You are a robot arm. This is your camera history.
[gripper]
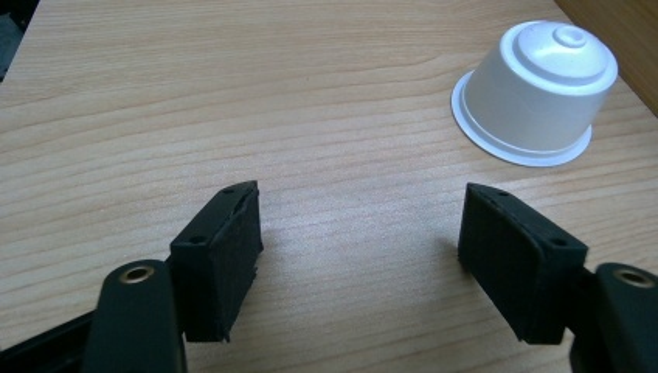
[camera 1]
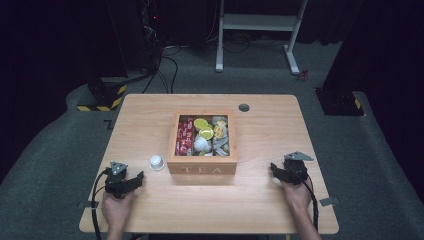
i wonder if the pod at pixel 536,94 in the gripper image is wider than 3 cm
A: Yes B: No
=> A
